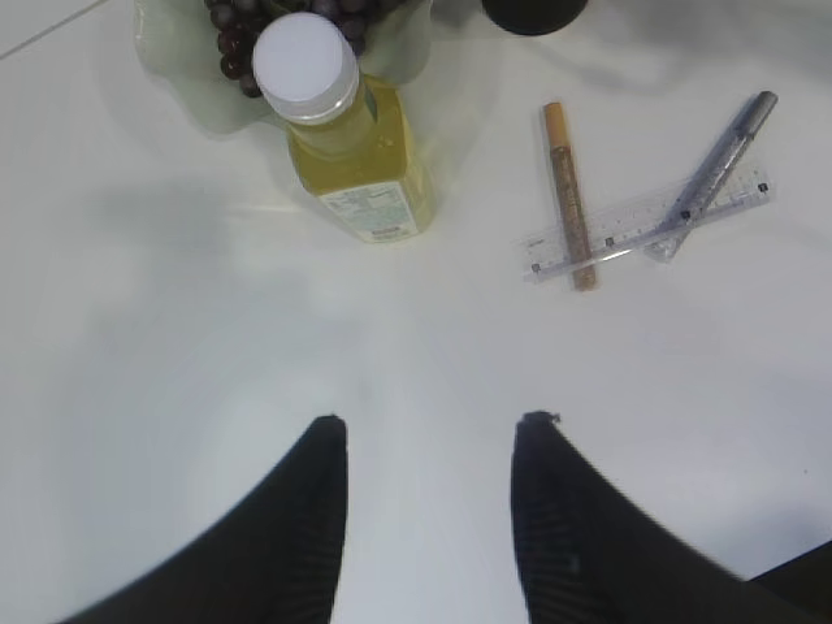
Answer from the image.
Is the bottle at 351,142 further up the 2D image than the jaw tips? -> yes
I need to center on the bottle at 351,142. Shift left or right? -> left
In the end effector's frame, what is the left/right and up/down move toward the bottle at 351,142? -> left by 3.3 centimeters, then up by 3.1 centimeters
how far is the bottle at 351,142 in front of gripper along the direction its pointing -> 19.5 centimeters
